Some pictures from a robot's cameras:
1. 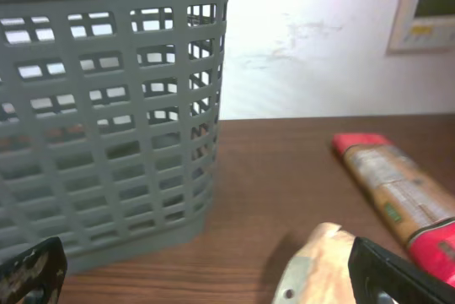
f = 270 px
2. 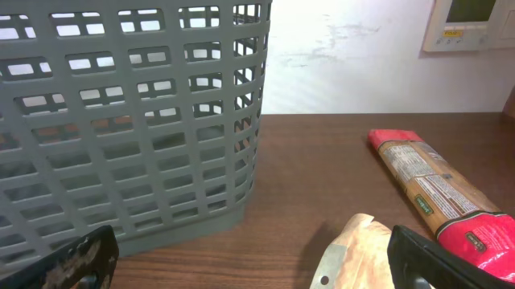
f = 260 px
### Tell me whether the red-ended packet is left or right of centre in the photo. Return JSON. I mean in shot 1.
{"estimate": "right"}

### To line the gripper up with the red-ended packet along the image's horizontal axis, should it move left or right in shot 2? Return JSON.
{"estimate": "right"}

